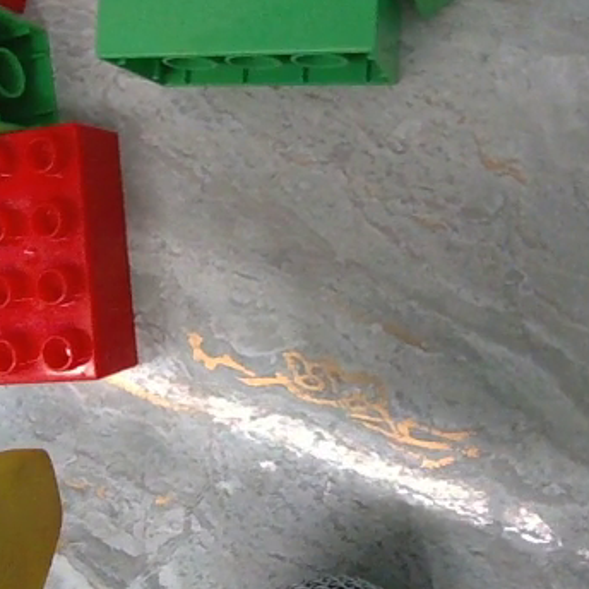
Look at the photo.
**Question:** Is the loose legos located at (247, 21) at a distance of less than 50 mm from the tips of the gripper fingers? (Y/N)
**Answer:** N

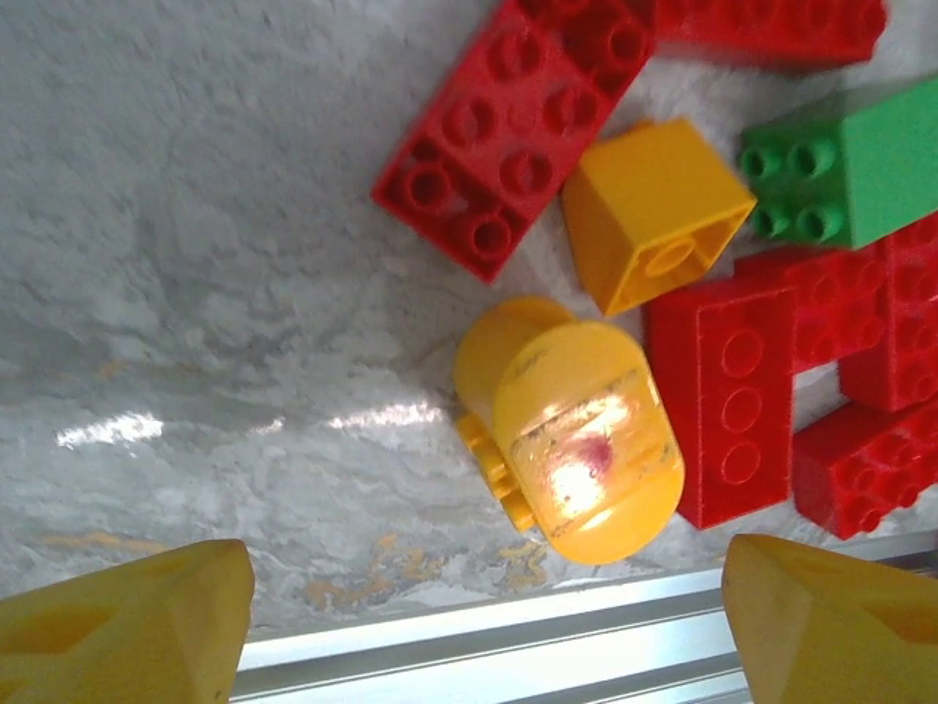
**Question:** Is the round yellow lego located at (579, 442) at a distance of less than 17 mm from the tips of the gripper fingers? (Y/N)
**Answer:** N

